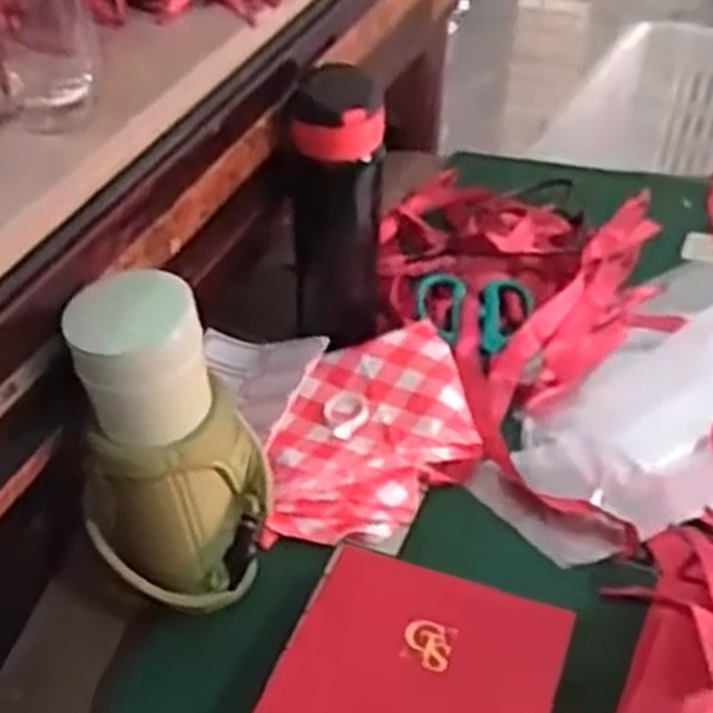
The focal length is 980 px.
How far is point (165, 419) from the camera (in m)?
0.525
